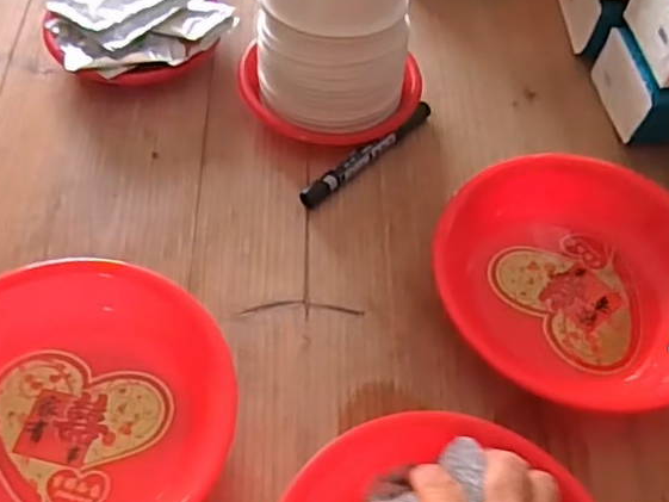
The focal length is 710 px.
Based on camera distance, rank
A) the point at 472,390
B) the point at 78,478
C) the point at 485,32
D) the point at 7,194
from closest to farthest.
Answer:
the point at 78,478 < the point at 472,390 < the point at 7,194 < the point at 485,32

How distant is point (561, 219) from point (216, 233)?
9.44 inches

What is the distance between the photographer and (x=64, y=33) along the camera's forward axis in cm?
58.3

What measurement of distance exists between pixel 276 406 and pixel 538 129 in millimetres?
314

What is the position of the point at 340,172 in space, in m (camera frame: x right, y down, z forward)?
(0.004, -0.058, 0.527)

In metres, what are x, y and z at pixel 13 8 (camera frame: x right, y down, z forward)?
(-0.281, -0.211, 0.631)

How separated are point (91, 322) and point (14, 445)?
83 mm

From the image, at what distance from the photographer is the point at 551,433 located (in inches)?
17.06

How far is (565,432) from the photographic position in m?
0.434

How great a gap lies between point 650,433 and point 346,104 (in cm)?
30.8

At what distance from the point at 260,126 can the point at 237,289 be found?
151mm

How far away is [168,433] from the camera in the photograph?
0.418 m

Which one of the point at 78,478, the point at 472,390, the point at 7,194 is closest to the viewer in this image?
the point at 78,478

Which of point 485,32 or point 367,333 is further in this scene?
point 485,32

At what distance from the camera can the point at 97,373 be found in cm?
43.9

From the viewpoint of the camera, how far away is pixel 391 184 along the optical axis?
54.1 cm

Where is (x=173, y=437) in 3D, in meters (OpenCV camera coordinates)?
(-0.096, 0.110, 0.417)

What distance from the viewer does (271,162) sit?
548 millimetres

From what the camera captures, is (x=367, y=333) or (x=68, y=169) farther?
(x=68, y=169)

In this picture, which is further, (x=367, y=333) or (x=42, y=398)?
(x=367, y=333)

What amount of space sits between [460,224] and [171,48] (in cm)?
27.7

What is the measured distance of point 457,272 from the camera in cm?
46.9

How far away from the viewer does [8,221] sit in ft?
1.646
